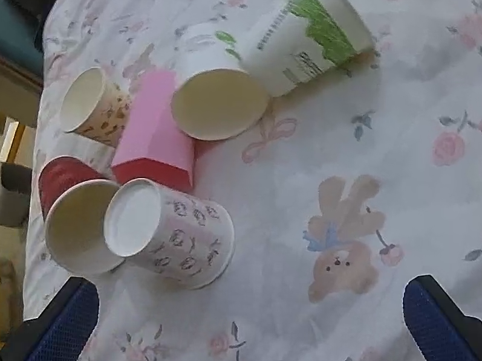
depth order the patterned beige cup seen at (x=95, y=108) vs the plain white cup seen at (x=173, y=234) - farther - the patterned beige cup
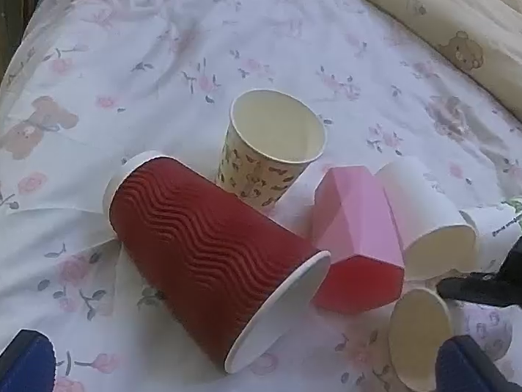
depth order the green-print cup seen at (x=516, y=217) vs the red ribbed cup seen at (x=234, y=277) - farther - the green-print cup
